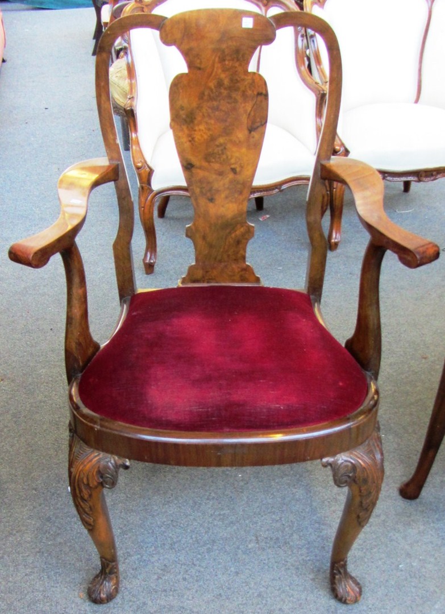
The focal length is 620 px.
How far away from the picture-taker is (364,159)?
89.0 inches

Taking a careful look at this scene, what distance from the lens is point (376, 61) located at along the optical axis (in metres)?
2.57

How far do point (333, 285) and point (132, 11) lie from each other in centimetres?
110

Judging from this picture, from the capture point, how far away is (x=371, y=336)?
1.13 metres

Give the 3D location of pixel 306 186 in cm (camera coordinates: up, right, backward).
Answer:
(56, 39, -287)

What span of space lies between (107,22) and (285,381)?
241 cm

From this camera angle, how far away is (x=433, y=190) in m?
2.90

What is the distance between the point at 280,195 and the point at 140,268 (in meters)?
0.89

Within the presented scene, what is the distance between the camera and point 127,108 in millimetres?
2066

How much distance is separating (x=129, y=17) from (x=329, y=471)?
108cm

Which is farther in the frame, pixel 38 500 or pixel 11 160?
pixel 11 160

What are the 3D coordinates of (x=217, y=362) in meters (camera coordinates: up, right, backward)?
(-0.10, -0.01, -1.06)

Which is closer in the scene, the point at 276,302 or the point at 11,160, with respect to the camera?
the point at 276,302

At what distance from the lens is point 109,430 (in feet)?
3.26

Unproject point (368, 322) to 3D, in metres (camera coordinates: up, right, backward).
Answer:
(-0.03, 0.27, -1.13)

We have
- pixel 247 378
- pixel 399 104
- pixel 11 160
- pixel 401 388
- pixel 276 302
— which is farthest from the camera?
pixel 11 160

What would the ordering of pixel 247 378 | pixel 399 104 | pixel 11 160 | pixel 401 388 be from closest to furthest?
pixel 247 378 < pixel 401 388 < pixel 399 104 < pixel 11 160

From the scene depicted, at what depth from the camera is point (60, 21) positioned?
634 centimetres

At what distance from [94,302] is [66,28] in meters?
4.92

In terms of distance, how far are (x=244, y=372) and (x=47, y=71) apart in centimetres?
441

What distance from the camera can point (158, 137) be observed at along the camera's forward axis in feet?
7.41

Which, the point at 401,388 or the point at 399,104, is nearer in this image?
the point at 401,388

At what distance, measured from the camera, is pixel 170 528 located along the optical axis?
4.42ft
